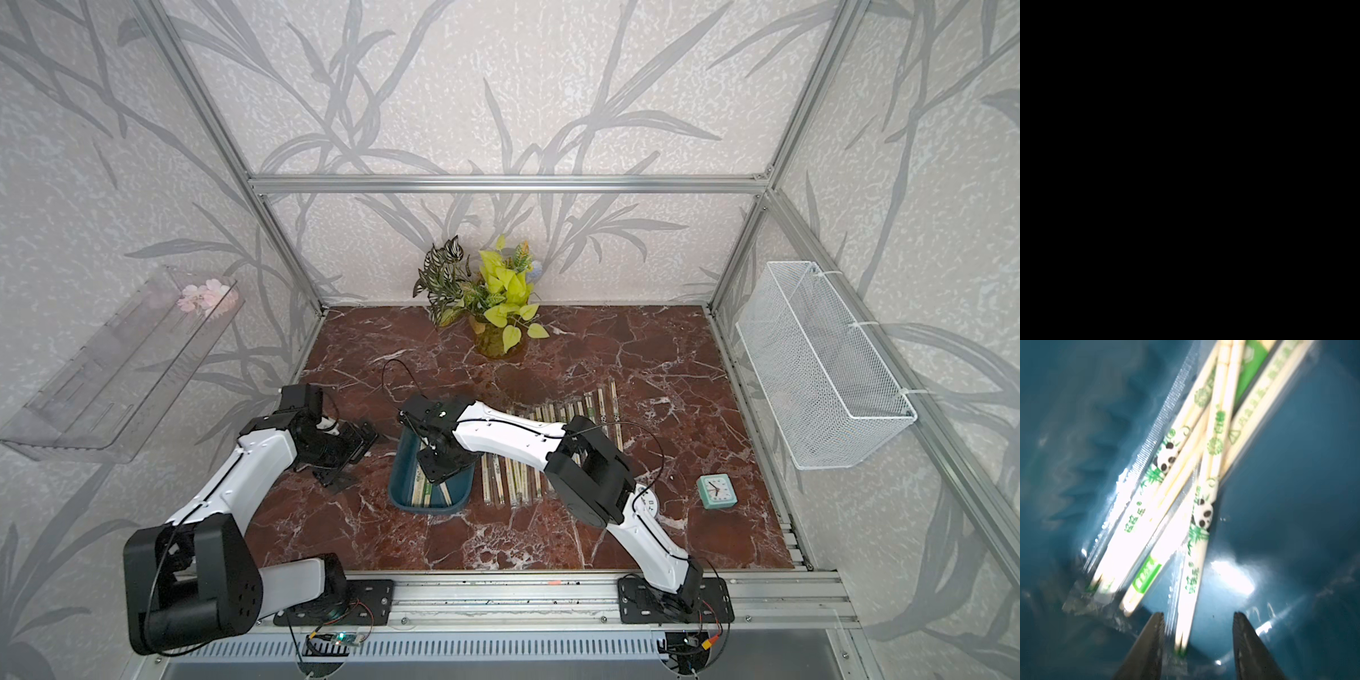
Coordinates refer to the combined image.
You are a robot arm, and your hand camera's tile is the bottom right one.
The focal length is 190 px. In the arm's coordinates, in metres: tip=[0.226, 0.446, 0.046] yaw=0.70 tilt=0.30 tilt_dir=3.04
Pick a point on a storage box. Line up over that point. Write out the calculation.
Storage box: at (1344, 488)
Where the gripper would land: (1208, 582)
Gap right in the image: about 0.067 m
Gap up in the image: about 0.060 m
Image right, in the arm's axes = (cos(yaw), sin(yaw)) = (cos(0.70), sin(0.70)) = (0.765, 0.644)
Image up, in the arm's axes = (-sin(yaw), cos(yaw)) = (-0.644, 0.765)
Move = gap right * image right + gap up * image up = 0.067 * (0.765, 0.644) + 0.060 * (-0.644, 0.765) = (0.013, 0.089) m
Goal = tip + move = (0.226, 0.446) + (0.013, 0.089) = (0.239, 0.535) m
Distance to move = sqrt(0.013^2 + 0.089^2) = 0.090 m
Lined up already (within 0.02 m)? 0.090 >= 0.02, so no
